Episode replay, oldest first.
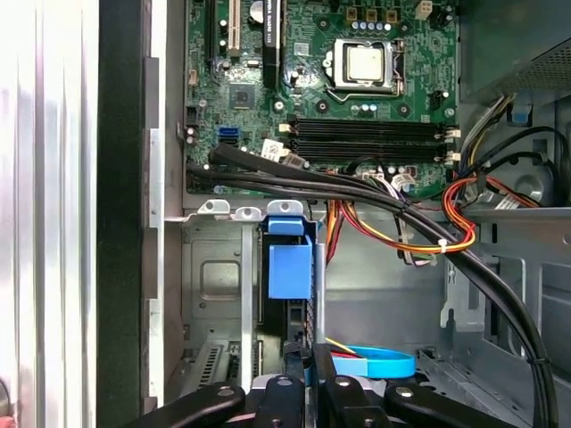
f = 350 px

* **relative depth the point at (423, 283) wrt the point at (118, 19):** 19.2 cm.
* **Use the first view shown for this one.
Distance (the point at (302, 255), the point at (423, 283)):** 21.5 cm.
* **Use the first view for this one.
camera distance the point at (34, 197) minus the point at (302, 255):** 14.3 cm.
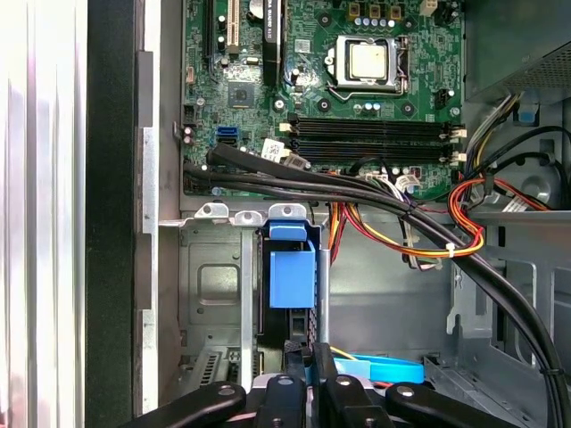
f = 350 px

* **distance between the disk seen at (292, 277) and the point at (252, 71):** 20.9 cm.
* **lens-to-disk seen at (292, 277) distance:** 16.2 cm.
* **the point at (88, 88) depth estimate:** 13.8 cm.
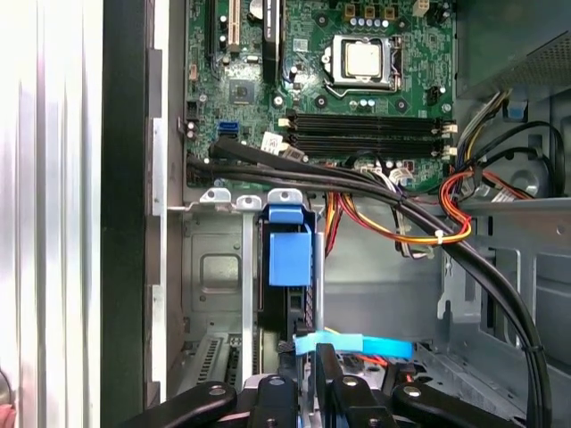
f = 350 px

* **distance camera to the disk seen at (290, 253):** 17.6 cm.
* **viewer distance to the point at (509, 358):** 25.7 cm.
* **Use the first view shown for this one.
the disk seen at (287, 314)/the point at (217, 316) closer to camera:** The disk seen at (287, 314).
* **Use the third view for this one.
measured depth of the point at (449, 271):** 28.8 cm.
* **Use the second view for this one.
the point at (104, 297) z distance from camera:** 13.9 cm.
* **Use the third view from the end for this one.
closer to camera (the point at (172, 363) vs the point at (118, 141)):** The point at (118, 141).
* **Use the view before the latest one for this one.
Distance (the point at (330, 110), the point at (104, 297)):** 23.6 cm.
